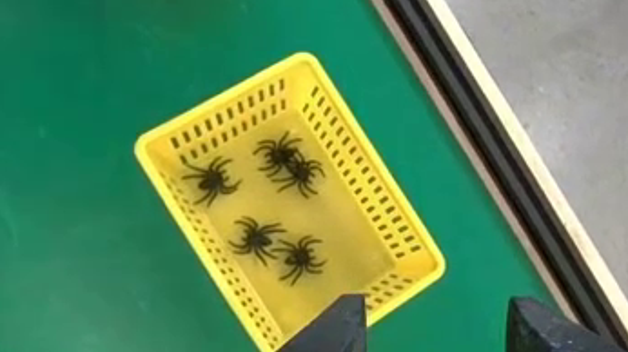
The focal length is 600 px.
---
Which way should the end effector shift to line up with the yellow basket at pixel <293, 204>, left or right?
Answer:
Left
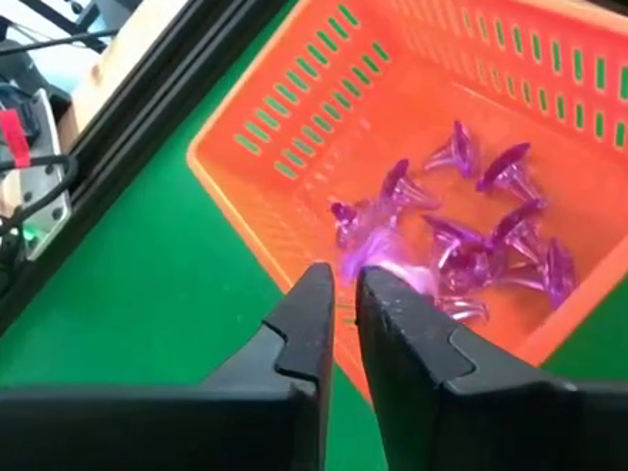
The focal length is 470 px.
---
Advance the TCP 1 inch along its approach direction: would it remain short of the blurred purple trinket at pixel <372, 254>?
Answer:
Yep
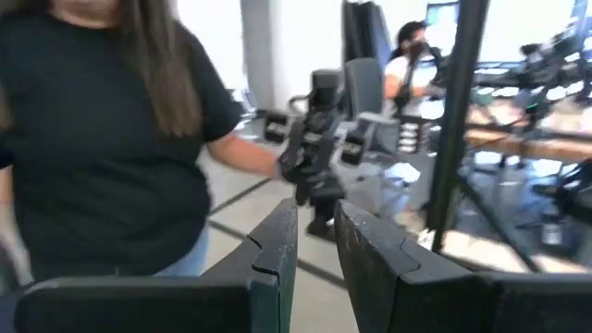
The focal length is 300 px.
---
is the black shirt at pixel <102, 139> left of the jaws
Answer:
Yep
